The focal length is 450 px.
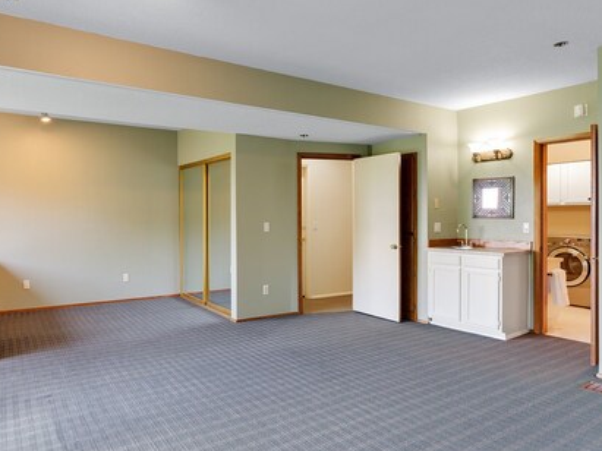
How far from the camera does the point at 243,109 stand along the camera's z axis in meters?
4.11

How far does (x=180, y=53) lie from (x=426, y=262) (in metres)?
3.66

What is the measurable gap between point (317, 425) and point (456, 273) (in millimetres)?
3012

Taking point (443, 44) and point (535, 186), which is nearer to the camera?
point (443, 44)

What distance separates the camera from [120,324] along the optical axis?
530 cm

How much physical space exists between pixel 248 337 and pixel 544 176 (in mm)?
3622

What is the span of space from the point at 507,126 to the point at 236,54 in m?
3.29

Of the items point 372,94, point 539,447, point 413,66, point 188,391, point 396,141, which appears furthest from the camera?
point 396,141

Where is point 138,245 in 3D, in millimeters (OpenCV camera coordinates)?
(-2465, 297, 6733)

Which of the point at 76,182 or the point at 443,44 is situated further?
the point at 76,182

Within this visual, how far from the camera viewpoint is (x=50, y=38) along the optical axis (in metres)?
3.01

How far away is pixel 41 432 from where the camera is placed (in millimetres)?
2645

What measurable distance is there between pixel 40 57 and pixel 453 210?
4.73 meters

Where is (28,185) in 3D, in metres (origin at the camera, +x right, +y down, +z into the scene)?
(-3.64, -0.54, 5.84)

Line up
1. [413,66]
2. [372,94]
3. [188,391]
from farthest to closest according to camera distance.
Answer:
[372,94]
[413,66]
[188,391]

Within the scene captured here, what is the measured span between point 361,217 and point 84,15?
4.08 meters

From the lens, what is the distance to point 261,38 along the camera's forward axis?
3366mm

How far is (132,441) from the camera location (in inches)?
102

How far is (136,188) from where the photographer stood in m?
6.68

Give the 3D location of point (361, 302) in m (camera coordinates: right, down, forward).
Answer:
(0.77, 1.01, 6.07)

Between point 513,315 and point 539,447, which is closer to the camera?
point 539,447

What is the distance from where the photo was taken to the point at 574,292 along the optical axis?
664 cm

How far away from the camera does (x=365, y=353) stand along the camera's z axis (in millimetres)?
4311
